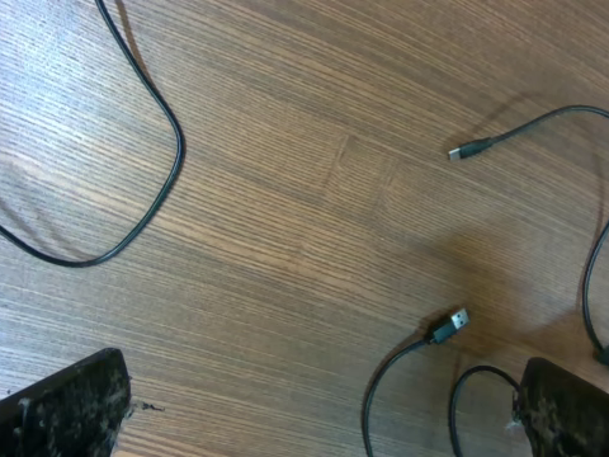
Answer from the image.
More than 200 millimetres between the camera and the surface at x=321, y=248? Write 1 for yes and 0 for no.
1
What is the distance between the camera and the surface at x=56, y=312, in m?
The depth is 0.242 metres.
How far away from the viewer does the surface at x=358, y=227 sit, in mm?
Close to 264 millimetres.
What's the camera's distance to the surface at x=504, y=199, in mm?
It's about 279 millimetres away.
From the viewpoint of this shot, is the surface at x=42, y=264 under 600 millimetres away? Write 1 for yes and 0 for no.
1
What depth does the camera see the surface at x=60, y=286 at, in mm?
The depth is 241 millimetres.
